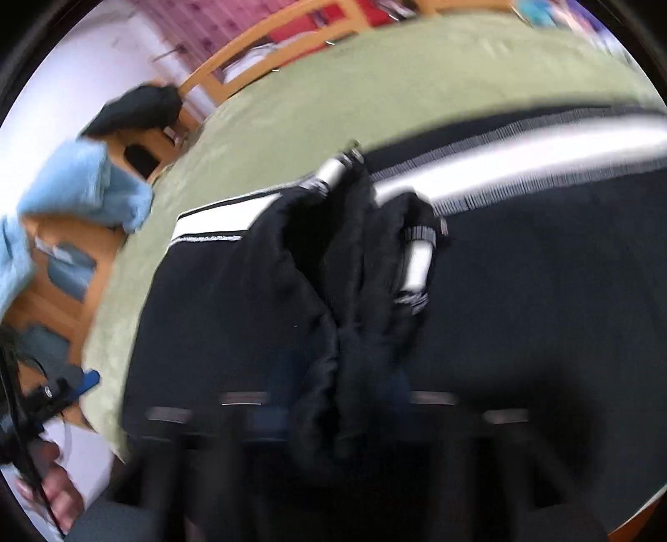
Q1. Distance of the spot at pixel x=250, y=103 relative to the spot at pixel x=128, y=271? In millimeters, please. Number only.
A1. 623

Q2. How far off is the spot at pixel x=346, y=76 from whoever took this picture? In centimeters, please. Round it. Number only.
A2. 39

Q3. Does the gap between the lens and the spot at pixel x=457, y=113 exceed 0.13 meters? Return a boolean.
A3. true

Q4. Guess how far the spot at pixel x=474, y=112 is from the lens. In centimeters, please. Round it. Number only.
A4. 19

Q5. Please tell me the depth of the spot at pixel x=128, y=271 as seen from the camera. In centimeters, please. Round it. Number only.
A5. 44

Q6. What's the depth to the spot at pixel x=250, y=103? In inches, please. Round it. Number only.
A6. 25

